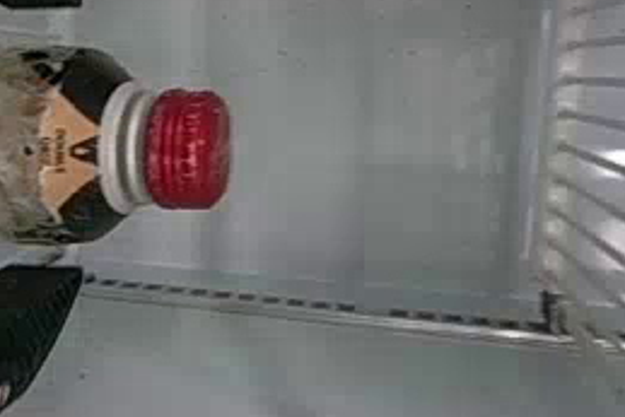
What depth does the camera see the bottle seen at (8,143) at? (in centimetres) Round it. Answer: 14 centimetres
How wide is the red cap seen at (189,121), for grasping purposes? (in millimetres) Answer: 27 millimetres
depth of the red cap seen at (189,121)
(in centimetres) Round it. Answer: 15 centimetres
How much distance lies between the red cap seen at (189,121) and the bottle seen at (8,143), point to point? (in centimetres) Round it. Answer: 5 centimetres
